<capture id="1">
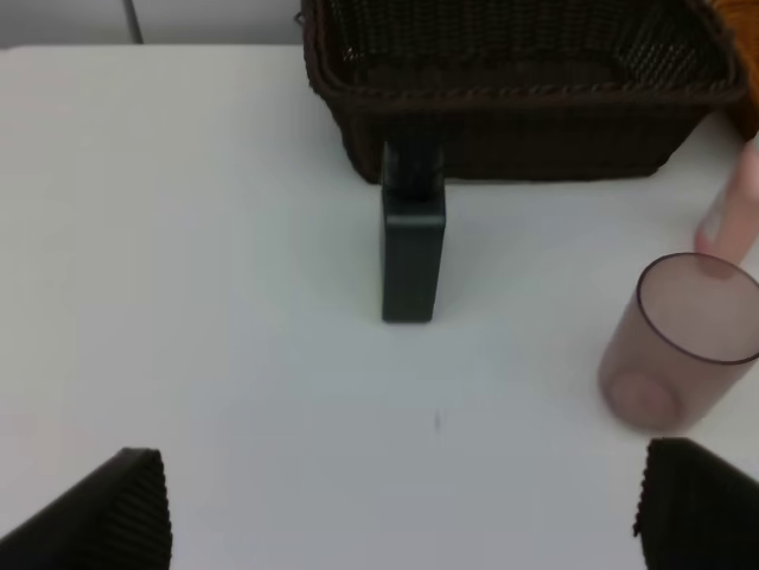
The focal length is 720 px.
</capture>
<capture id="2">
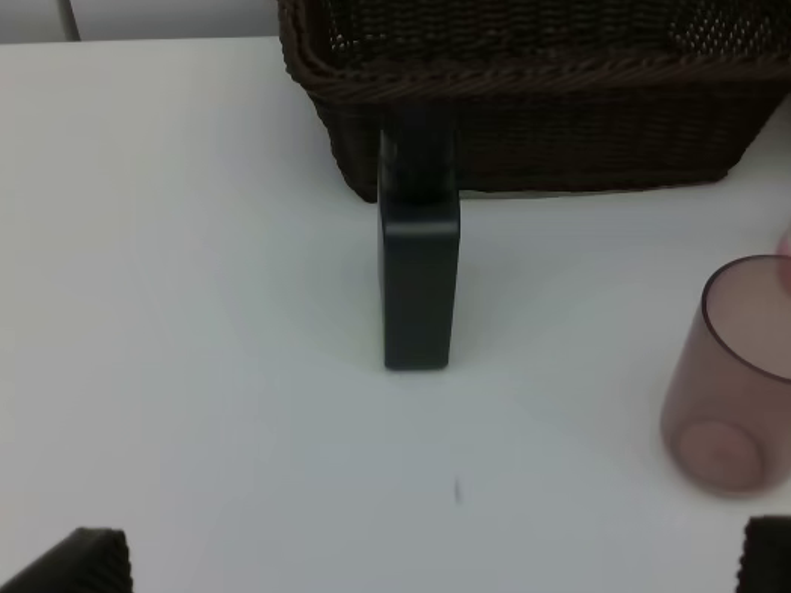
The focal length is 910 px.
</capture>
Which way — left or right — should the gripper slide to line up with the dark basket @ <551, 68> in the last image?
right
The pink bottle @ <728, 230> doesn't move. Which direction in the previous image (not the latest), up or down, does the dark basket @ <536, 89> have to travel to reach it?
down
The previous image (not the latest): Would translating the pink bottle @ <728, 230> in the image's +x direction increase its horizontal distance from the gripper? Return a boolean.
true
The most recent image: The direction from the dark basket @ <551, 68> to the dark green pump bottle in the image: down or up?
down
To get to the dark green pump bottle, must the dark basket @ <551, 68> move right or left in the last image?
left
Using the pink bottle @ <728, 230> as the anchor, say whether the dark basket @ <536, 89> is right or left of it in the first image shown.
left
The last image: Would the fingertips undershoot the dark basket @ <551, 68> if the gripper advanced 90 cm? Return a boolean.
false
